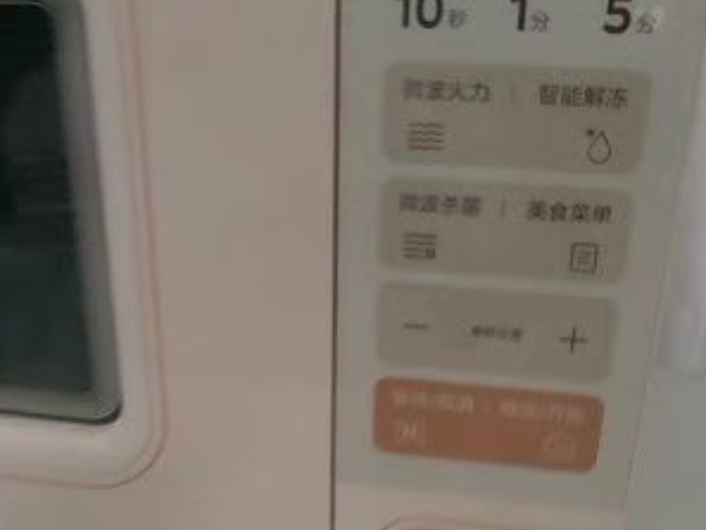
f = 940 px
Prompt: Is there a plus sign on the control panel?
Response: Yes, there is.

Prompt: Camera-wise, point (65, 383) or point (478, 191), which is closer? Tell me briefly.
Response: Of point (65, 383) and point (478, 191), nearest the camera position is point (478, 191).

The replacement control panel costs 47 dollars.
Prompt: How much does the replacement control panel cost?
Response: 47 dollars

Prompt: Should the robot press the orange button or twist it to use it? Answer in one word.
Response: Press

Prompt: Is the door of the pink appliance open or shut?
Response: It is shut.

